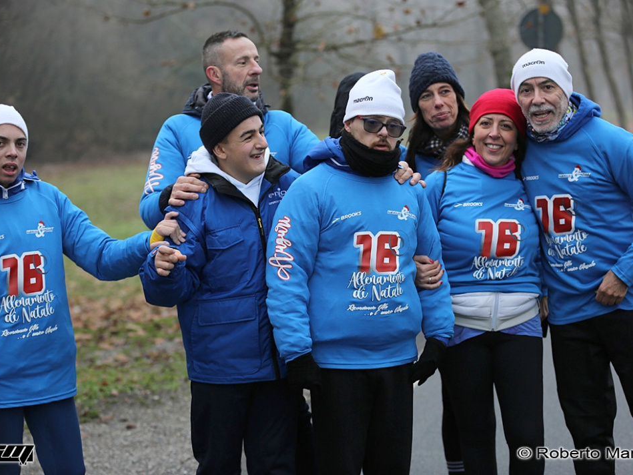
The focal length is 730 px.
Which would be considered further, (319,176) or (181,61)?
(181,61)

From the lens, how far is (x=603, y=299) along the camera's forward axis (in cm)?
357

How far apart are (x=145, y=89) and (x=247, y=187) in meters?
8.49

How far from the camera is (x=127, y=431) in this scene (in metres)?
5.69

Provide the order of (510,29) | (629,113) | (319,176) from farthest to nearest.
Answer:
(629,113)
(510,29)
(319,176)

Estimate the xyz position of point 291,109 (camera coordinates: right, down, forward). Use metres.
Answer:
(-0.30, -1.54, 8.76)

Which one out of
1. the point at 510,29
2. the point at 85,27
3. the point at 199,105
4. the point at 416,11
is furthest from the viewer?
the point at 510,29

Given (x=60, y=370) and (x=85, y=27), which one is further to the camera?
(x=85, y=27)

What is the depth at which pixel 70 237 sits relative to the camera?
12.4 ft

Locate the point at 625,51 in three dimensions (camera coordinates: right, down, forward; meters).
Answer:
(13.46, -8.11, 31.40)

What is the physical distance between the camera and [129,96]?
30036mm

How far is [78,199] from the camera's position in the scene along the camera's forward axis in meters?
24.9

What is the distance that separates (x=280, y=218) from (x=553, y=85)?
154 centimetres

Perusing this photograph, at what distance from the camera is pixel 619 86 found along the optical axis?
6628 cm

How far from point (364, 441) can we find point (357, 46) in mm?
6807

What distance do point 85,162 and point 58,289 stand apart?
29379mm

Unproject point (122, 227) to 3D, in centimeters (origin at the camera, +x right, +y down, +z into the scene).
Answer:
(-475, -24, 1781)

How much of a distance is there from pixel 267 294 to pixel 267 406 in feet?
1.83

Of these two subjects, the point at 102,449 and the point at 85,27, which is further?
the point at 85,27

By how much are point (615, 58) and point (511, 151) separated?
151 feet

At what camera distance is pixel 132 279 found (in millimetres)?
13003

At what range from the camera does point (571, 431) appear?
12.4ft

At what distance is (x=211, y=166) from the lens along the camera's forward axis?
11.4 ft
